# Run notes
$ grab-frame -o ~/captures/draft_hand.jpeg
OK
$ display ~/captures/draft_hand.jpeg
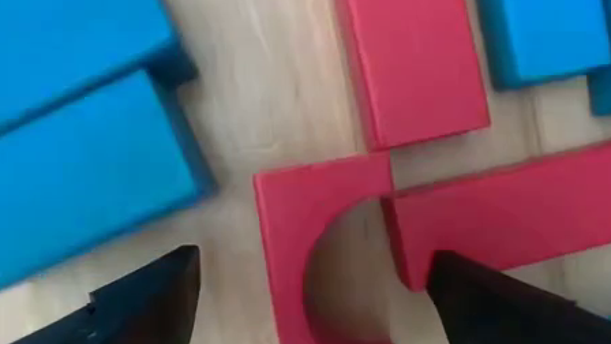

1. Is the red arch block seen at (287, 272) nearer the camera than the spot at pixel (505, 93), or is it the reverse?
red arch block seen at (287, 272)
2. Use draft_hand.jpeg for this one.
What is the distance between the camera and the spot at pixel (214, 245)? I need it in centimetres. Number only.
10.9
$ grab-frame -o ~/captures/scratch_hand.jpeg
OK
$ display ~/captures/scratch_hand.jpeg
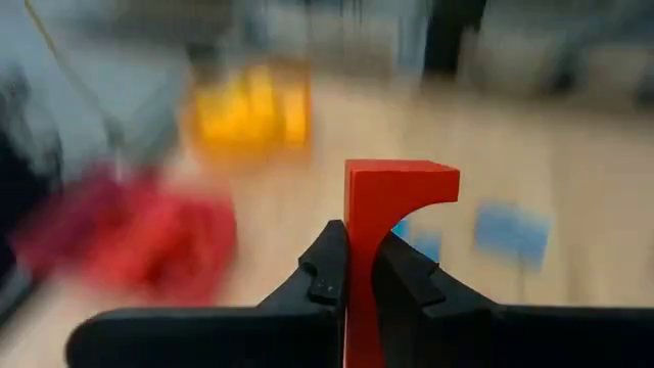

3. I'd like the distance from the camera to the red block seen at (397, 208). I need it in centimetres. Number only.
8.9
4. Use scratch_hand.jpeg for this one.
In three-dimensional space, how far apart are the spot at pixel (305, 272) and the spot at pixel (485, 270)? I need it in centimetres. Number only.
35.4
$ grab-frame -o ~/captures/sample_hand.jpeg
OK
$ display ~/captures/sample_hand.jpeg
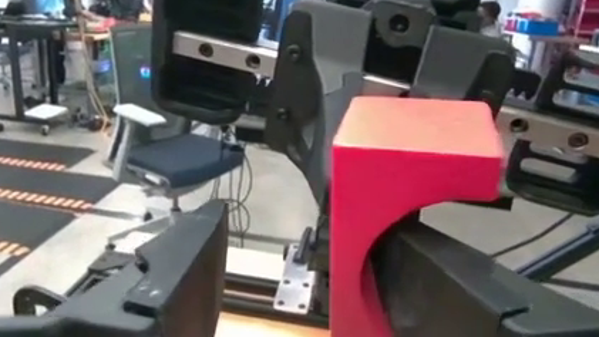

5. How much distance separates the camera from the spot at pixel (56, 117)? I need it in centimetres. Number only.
372.4
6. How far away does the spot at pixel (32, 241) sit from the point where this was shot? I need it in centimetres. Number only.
219.0
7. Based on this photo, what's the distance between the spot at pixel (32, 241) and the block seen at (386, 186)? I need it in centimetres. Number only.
251.2
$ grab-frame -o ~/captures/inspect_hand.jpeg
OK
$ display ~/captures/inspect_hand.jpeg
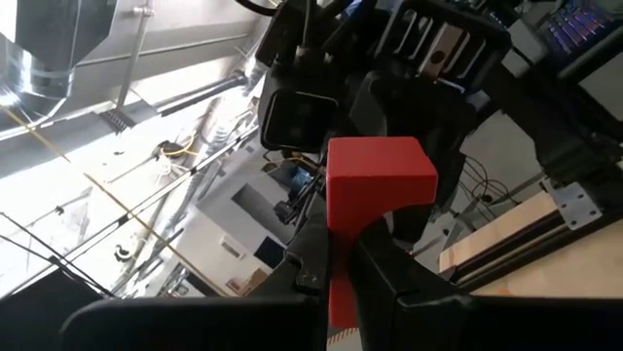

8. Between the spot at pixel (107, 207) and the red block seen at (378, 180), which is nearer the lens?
red block seen at (378, 180)
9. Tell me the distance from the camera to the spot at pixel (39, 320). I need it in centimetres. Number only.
106.7
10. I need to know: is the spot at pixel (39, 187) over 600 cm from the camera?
nope
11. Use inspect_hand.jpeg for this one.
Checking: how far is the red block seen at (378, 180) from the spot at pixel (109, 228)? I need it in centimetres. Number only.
445.6
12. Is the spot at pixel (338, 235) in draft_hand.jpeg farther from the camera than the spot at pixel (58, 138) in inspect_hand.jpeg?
nope
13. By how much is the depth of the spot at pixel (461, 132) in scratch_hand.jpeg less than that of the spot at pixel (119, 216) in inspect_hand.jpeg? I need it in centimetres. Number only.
333.2
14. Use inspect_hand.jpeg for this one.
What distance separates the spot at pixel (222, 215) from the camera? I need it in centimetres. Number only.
530.0
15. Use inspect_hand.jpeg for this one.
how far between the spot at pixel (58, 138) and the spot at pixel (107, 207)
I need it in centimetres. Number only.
140.9
